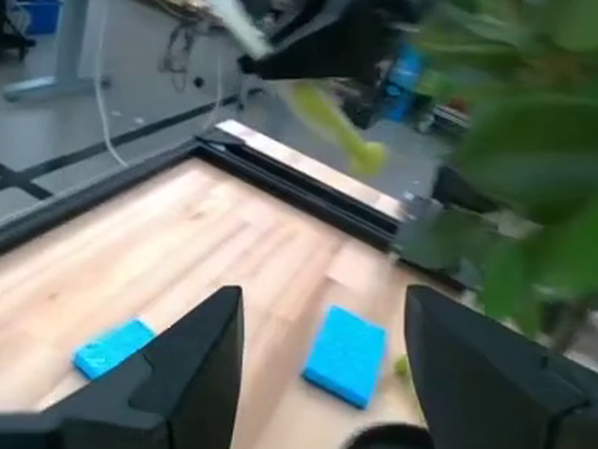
Tell me: point (387, 412) or point (515, 364), which is nearer the camera?
Answer:
point (515, 364)
Estimate the camera's range to point (135, 300). Measure in millimeters.
Answer:
475
Which is farther out, point (71, 86) or point (389, 415)?
Answer:
point (71, 86)
Could you tell me how far apart point (71, 86) and point (144, 31) really are? Measure in millimeters.
Answer:
1470
Tell me which of point (249, 204) and point (144, 31) sits nearer to the lens.
Answer:
point (249, 204)
